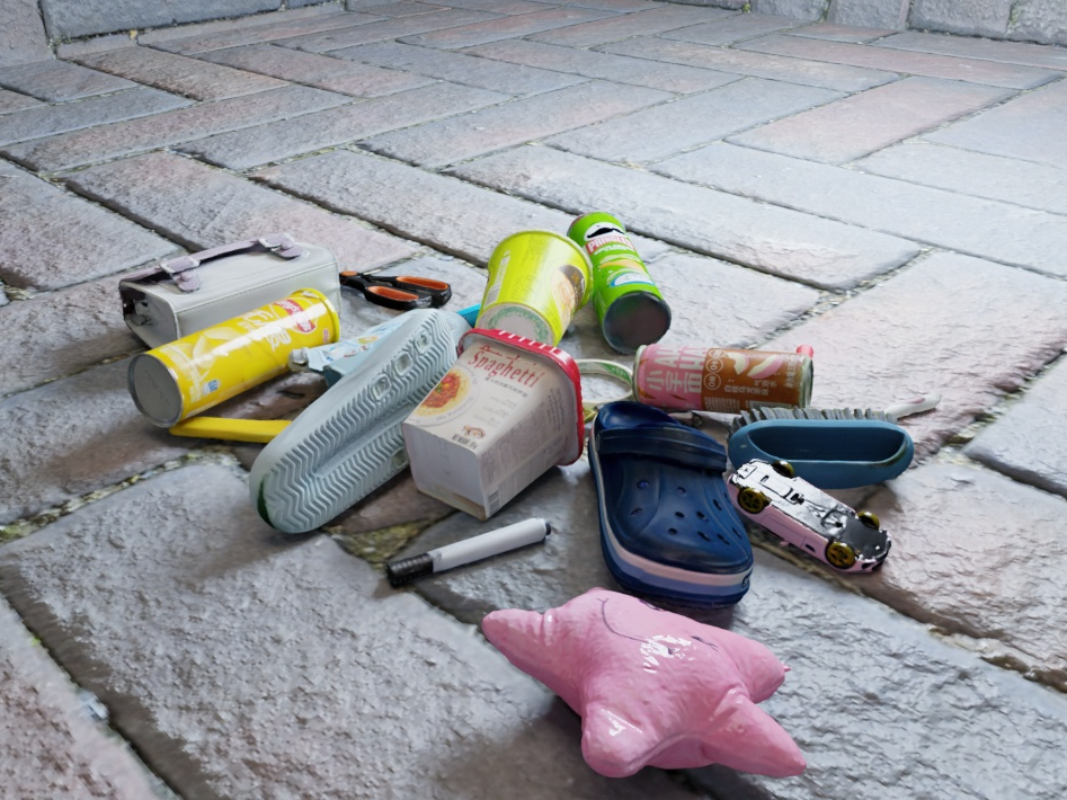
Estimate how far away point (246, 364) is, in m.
0.94
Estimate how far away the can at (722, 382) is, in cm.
91.1
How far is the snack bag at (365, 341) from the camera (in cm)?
99.7
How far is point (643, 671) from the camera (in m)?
0.57
